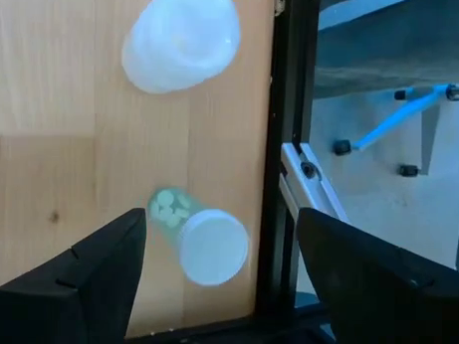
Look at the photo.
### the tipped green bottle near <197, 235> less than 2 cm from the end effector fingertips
Yes.

